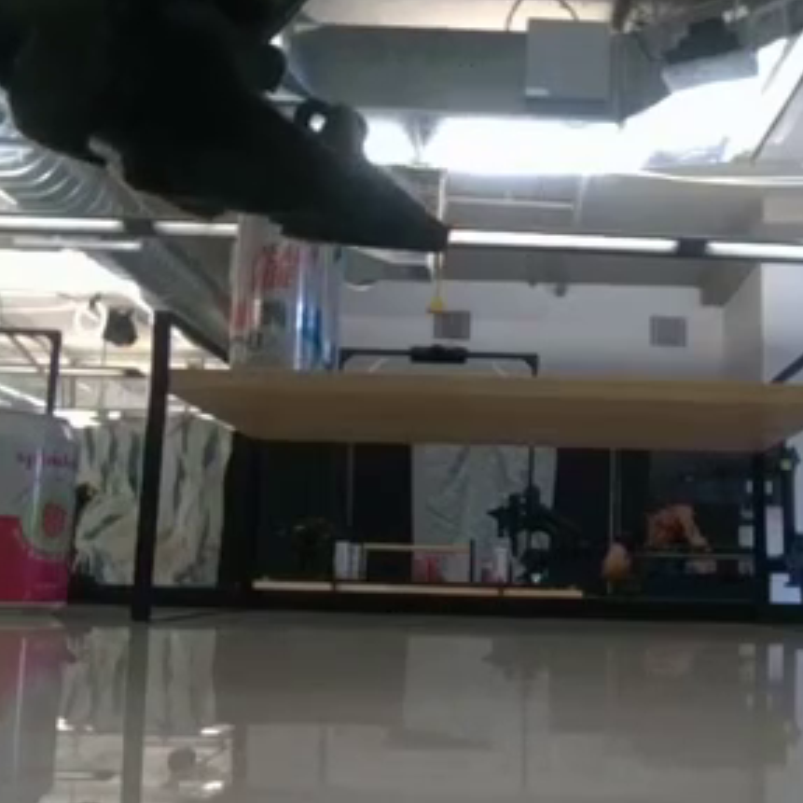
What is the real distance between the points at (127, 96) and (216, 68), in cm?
2.9
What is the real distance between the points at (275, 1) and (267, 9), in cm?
0.4
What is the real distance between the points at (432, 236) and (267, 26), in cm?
10.3
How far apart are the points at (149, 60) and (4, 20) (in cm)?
10.0
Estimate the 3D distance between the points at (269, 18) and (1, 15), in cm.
9.5
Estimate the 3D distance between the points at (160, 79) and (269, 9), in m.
0.093
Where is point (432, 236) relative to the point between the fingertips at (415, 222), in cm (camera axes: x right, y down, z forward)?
0.3, -0.3, 3.0
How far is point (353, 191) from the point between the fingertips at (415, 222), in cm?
3.7
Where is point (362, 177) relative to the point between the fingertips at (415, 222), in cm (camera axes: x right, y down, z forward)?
-1.4, -0.5, -3.5
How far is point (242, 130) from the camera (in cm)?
29.9
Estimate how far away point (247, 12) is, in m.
0.344
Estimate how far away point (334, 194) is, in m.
0.299
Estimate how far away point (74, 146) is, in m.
0.270
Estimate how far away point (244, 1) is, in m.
0.338
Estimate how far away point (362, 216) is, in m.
0.301
